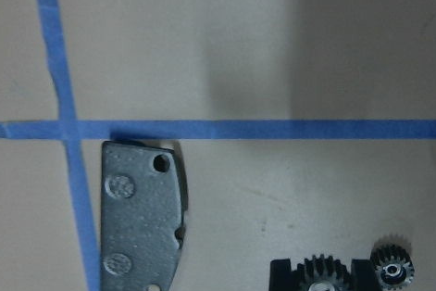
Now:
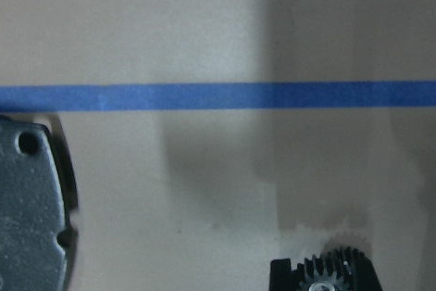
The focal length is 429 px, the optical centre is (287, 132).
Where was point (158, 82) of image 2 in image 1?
[255, 118]
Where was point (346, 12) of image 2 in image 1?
[398, 69]
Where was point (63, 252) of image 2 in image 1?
[177, 244]
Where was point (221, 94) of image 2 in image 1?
[301, 127]
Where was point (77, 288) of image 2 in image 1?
[182, 271]
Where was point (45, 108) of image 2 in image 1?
[170, 137]
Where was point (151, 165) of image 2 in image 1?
[245, 179]
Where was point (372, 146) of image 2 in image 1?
[415, 168]
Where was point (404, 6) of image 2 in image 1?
out of view
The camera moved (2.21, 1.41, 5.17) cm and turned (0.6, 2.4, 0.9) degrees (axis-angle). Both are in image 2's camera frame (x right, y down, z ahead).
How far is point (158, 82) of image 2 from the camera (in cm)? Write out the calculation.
In image 1: (255, 118)
Lens distortion: small
Without the rotation = (255, 118) rotated by (-0.6, -2.4, -0.9) degrees = (237, 123)
Parallax in x = 237 - 158 = 79 px
Pixels from centre = 237 - 287 = -50 px
Depth = (focal length * move right - pixels from centre * move ahead) / parallax = (429 * 2.21 - (-50) * 5.17) / 79 = (948.09 - (-258.5)) / 79 = 1206.59 / 79 = 15.3 cm
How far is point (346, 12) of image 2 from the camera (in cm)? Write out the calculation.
In image 1: (398, 69)
Lens distortion: small
Without the rotation = (398, 69) rotated by (-0.6, -2.4, -0.9) degrees = (378, 73)
Parallax in y = 73 - 12 = 61 px
Pixels from centre = 73 - 132 = -59 px
Depth = (focal length * move down - pixels from centre * move ahead) / parallax = (429 * 1.41 - (-59) * 5.17) / 61 = (604.89 - (-305.03)) / 61 = 909.92 / 61 = 14.9 cm
